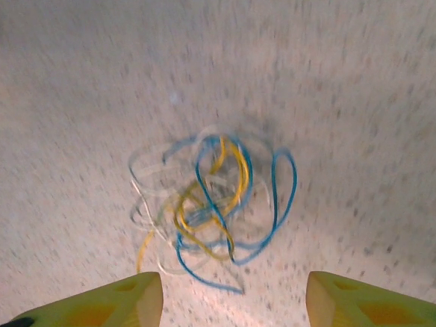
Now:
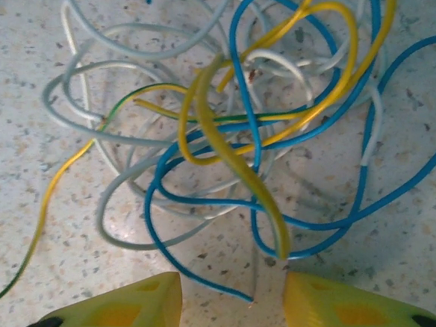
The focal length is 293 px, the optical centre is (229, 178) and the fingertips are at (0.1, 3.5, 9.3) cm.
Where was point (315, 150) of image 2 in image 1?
[254, 209]
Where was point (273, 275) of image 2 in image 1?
[250, 278]
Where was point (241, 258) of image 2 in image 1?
[233, 272]
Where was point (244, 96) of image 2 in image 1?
[207, 197]
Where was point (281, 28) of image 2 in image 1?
[215, 165]
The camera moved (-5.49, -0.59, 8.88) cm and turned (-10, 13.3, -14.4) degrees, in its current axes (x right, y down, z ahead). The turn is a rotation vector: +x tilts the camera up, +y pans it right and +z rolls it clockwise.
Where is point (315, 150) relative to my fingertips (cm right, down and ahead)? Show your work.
In image 1: (254, 209)
Lens distortion: small
Without the rotation = (254, 209) rotated by (10, -13.3, 14.4) degrees = (184, 155)
Parallax in x = 184 - 315 = -131 px
Pixels from centre = 184 - 229 = -45 px
Depth = (focal length * move right - pixels from centre * move ahead) / parallax = (293 * (-5.49) - (-45) * 8.88) / (-131) = (-1608.57 - (-399.6)) / (-131) = -1208.97 / (-131) = 9.2 cm
Right of the camera = (x - centre x) * depth / focal length = (315 - 229) * 9.2 / 293 = 2.7 cm
Down from the camera = (y - centre y) * depth / focal length = (150 - 178) * 9.2 / 293 = -0.9 cm
From the fingertips = (right, down, depth) - fingertips = (2.7, -0.9, 9.2) - (0.1, 3.5, 9.3) = (2.6, -4.4, -0.1) cm
Would the fingertips close on that exact spot? no
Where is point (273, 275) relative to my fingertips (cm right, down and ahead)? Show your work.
In image 1: (250, 278)
Lens distortion: small
Without the rotation = (250, 278) rotated by (10, -13.3, 14.4) degrees = (164, 219)
Parallax in x = 164 - 273 = -109 px
Pixels from centre = 164 - 229 = -65 px
Depth = (focal length * move right - pixels from centre * move ahead) / parallax = (293 * (-5.49) - (-65) * 8.88) / (-109) = (-1608.57 - (-577.2)) / (-109) = -1031.37 / (-109) = 9.5 cm
Right of the camera = (x - centre x) * depth / focal length = (273 - 229) * 9.5 / 293 = 1.4 cm
Down from the camera = (y - centre y) * depth / focal length = (275 - 178) * 9.5 / 293 = 3.1 cm
From the fingertips = (right, down, depth) - fingertips = (1.4, 3.1, 9.5) - (0.1, 3.5, 9.3) = (1.3, -0.4, 0.2) cm
Would the fingertips close on that exact spot? yes
